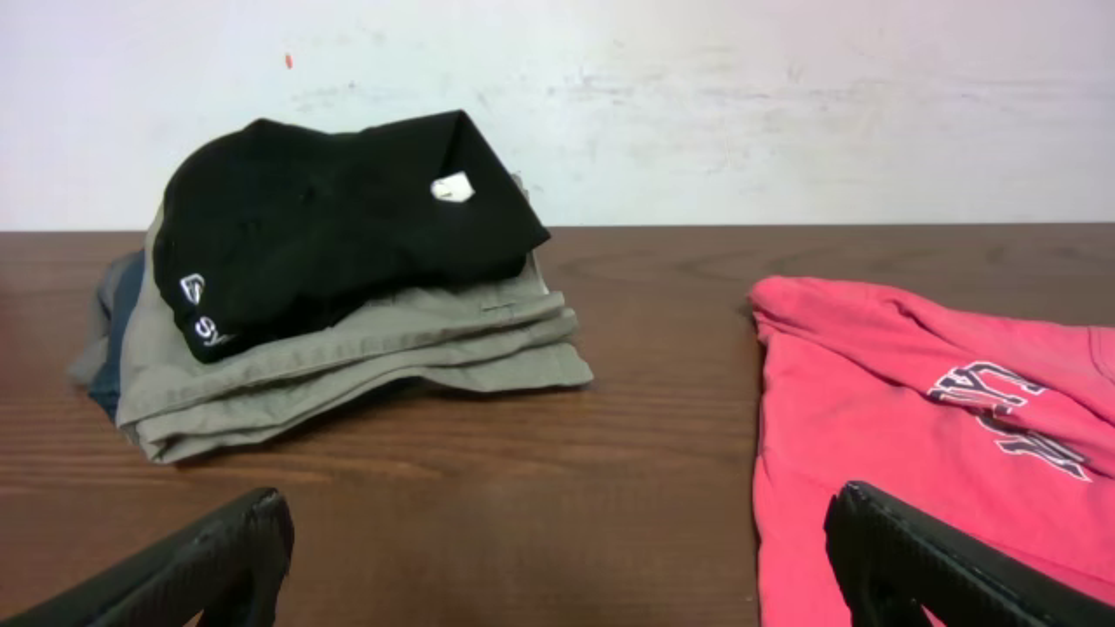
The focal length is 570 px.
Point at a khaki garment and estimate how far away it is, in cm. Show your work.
Pixel: (474, 338)
Endpoints: (120, 368), (575, 352)
Apparent size = sqrt((575 - 120)**2 + (368 - 352)**2) = 455 px
Real size ~ 26.3 cm
Depth = focal length * real size / apparent size = 570 * 26.3 / 455 = 32.9 cm
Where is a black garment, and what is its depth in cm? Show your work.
Pixel: (307, 223)
Endpoints: (153, 264), (500, 165)
Apparent size = sqrt((500 - 153)**2 + (264 - 165)**2) = 361 px
Real size ~ 22.8 cm
Depth = focal length * real size / apparent size = 570 * 22.8 / 361 = 36.0 cm
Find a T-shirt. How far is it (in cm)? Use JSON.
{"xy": [943, 403], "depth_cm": 37.9}
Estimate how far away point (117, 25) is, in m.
0.497
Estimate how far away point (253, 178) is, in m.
0.360
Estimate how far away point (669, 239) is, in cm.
59.3
